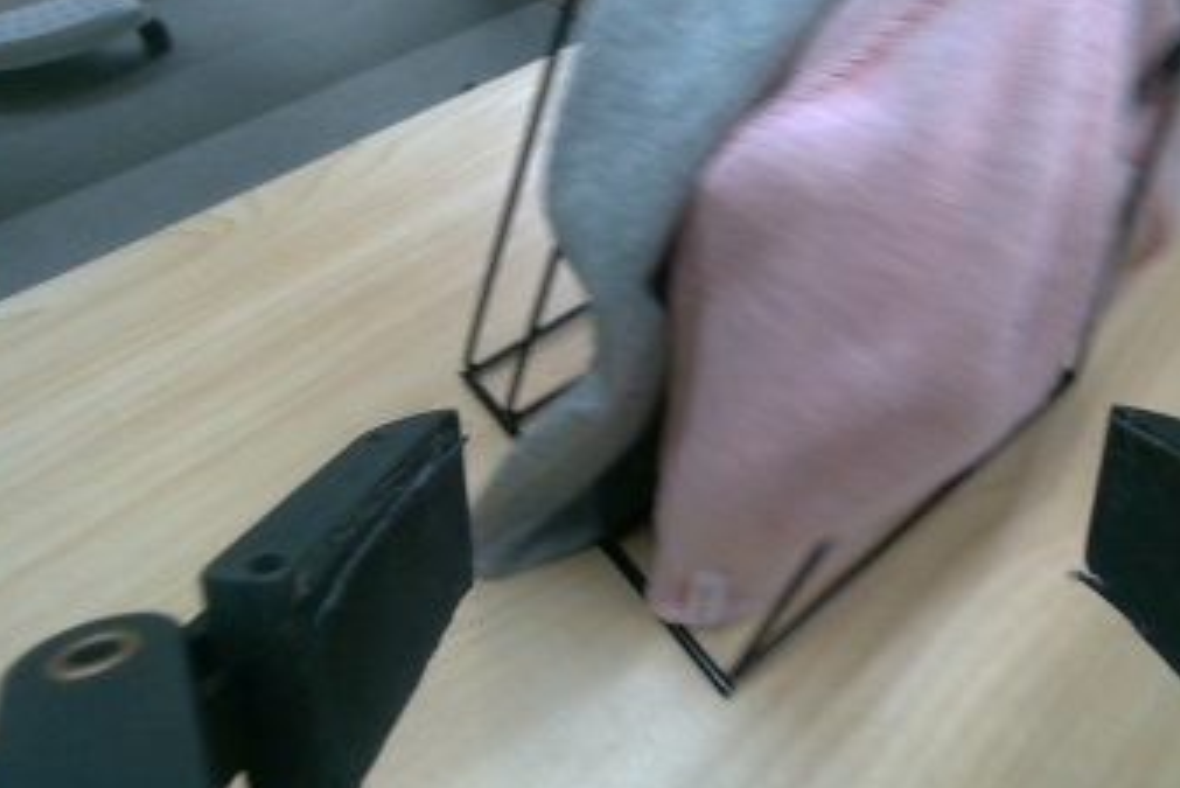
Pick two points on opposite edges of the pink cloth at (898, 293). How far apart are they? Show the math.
Physical span ≈ 8.1 cm
Edges: (688, 222), (1073, 352)
Apparent span = √((1073 − 688)² + (352 − 222)²) = 406 px
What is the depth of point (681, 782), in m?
0.220
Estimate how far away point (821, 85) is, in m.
0.142
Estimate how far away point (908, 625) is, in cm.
24.8
